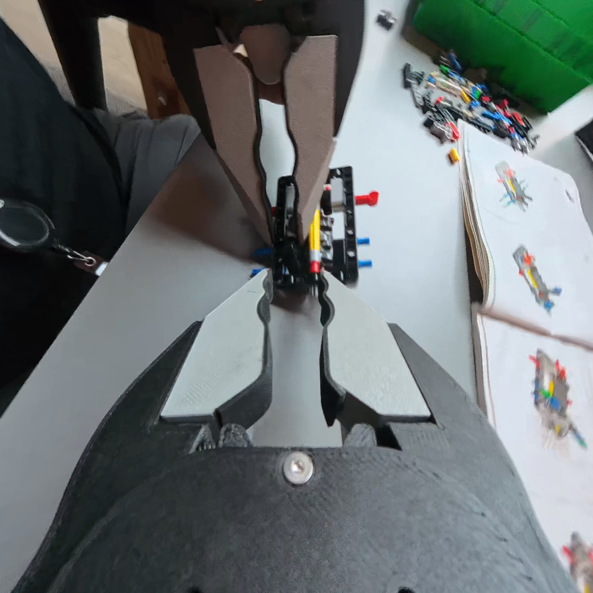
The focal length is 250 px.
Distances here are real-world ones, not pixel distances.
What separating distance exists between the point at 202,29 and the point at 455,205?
26.1 centimetres

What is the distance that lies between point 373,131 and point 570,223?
277mm

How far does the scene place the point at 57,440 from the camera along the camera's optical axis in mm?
122

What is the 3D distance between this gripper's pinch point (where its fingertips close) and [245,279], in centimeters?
4.2

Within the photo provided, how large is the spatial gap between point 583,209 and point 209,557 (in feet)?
1.712

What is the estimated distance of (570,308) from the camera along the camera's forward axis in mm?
246

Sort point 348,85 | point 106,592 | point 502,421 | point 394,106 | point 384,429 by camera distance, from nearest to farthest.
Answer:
point 106,592 < point 384,429 < point 348,85 < point 502,421 < point 394,106

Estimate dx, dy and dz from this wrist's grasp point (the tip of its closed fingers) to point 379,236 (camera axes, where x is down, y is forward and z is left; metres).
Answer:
(-0.040, 0.069, -0.074)

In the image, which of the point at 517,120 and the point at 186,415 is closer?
the point at 186,415

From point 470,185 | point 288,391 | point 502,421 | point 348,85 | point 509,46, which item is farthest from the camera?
point 509,46

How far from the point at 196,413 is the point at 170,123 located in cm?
40.9

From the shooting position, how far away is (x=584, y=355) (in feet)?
0.772

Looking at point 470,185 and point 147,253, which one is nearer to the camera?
point 147,253

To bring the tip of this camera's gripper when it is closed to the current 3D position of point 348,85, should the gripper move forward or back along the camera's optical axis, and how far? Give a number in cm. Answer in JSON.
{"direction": "back", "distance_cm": 3.0}

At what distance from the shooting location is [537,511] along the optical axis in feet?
0.565

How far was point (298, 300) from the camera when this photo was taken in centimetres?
18.1

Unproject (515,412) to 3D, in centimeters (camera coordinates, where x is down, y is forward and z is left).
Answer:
(9.0, 19.4, -17.1)

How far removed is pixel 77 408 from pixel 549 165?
1.876ft

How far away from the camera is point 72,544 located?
0.141 ft

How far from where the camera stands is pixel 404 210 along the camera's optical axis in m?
0.241

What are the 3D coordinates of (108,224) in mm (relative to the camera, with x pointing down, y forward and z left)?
(-67, 231, 174)

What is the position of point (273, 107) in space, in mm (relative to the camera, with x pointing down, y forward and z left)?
(-180, 237, 22)

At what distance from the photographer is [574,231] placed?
30.5cm

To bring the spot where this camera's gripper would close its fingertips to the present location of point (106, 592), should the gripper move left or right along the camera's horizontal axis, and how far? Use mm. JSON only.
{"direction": "left", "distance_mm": 27}

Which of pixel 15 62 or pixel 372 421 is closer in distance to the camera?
pixel 372 421

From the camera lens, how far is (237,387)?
0.069 metres

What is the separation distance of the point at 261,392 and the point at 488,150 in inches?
16.10
